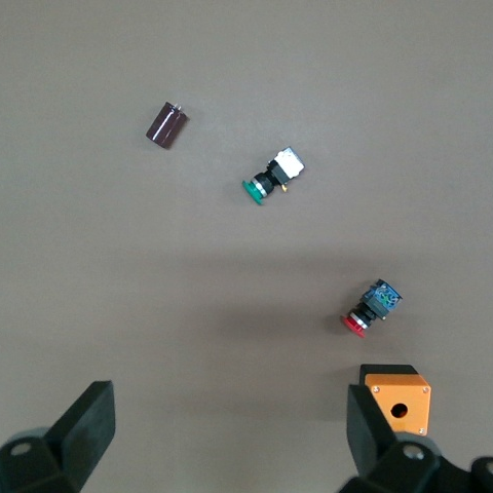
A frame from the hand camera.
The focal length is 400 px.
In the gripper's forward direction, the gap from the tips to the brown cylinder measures 0.359 m.
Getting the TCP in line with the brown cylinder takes 0.109 m to the left and 0.165 m up.
